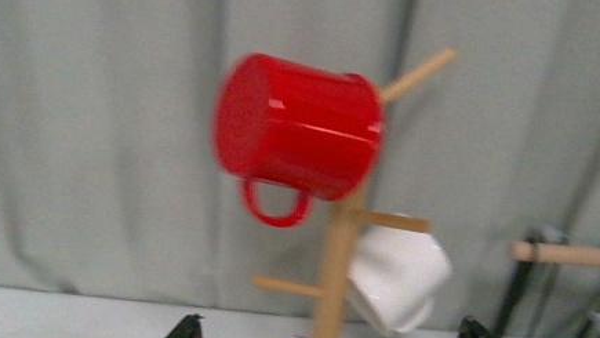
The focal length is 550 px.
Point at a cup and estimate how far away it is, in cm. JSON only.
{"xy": [298, 127], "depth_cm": 27.8}
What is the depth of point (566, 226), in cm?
46.1
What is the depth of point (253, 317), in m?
0.57
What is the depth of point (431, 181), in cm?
43.0
